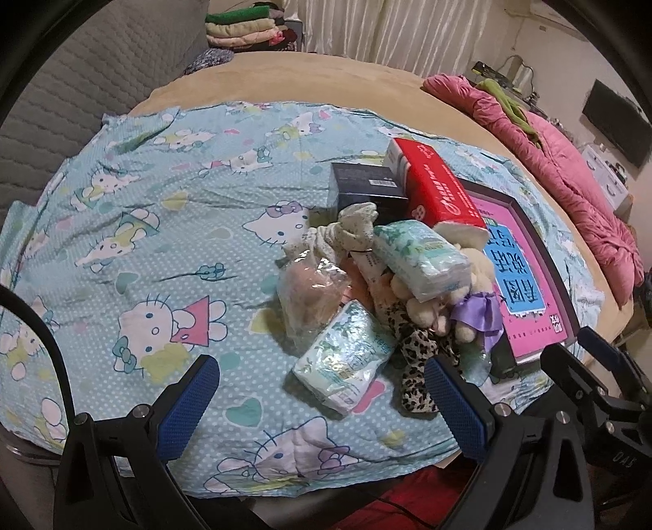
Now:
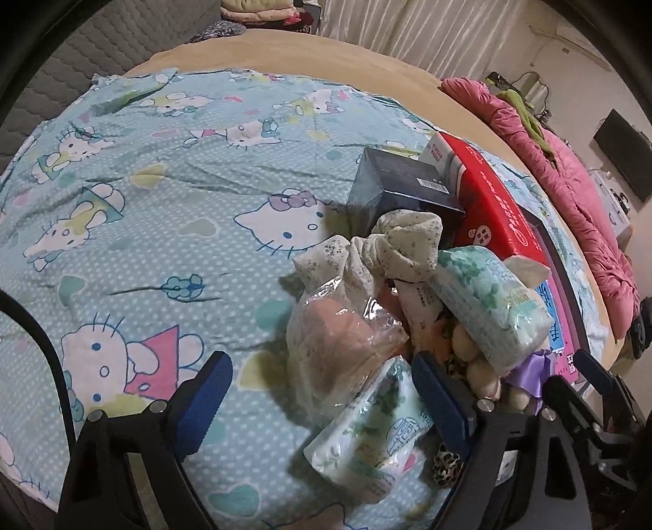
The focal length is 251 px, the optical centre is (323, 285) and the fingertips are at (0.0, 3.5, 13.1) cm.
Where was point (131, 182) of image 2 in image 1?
[163, 206]
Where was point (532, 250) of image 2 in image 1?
[467, 217]
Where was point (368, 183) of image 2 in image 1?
[334, 189]
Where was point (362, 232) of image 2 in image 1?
[328, 224]
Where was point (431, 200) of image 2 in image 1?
[377, 194]
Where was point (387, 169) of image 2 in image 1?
[345, 177]
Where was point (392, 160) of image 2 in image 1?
[351, 169]
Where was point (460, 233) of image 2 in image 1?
[406, 215]
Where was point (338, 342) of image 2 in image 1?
[305, 286]
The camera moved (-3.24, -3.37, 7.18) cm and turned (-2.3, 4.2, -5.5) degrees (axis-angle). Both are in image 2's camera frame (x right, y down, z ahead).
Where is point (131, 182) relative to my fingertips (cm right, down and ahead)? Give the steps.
In image 1: (163, 206)
Lens distortion: too large to triangulate
Estimated depth ≈ 16.8 cm
Right of the camera ≈ -17.9 cm
Down from the camera ≈ -9.6 cm
Offset = (right, down, depth) - fingertips = (-17.9, -9.6, 16.8) - (0.0, 3.5, 13.1) = (-17.9, -13.1, 3.7) cm
Between the fingers? no
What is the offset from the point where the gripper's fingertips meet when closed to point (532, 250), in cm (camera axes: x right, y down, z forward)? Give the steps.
In image 1: (467, 217)
Lens distortion: too large to triangulate
Estimated depth ≈ 13.7 cm
Right of the camera ≈ 15.6 cm
Down from the camera ≈ -2.6 cm
Offset = (right, down, depth) - fingertips = (15.6, -2.6, 13.7) - (0.0, 3.5, 13.1) = (15.6, -6.1, 0.6) cm
Between the fingers? no
